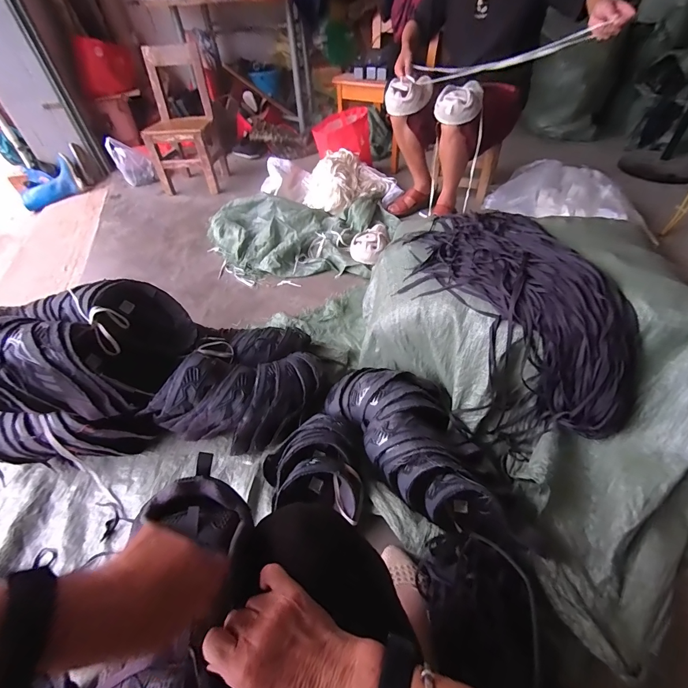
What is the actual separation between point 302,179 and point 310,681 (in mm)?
2003

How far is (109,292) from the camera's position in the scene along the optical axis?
2.697 ft

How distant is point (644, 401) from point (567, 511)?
0.945 ft

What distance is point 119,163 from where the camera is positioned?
2.14 metres

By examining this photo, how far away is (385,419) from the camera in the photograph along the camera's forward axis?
0.77m

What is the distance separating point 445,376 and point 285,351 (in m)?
0.43

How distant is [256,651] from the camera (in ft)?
0.84

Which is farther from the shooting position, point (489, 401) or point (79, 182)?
point (79, 182)

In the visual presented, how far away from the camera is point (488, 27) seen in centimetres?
137.5

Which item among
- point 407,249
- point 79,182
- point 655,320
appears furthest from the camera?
point 79,182

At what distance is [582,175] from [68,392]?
1955 millimetres

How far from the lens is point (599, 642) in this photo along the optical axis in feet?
1.86

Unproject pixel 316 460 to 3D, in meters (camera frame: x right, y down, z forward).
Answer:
(-0.058, 0.241, 0.724)

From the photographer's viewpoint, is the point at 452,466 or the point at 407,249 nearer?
the point at 452,466

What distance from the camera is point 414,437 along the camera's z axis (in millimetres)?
728

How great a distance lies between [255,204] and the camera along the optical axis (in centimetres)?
171.7

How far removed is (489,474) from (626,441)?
30.7 centimetres

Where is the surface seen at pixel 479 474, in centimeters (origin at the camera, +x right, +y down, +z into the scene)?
(28.6, 27.4, 73.8)

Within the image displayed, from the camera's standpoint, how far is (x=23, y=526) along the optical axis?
777 mm

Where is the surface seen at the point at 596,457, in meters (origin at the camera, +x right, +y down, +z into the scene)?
(0.573, 0.259, 0.796)

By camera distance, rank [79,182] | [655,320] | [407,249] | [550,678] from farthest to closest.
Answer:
[79,182]
[407,249]
[655,320]
[550,678]

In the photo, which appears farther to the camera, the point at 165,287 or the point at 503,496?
the point at 165,287

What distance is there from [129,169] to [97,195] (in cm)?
25.2
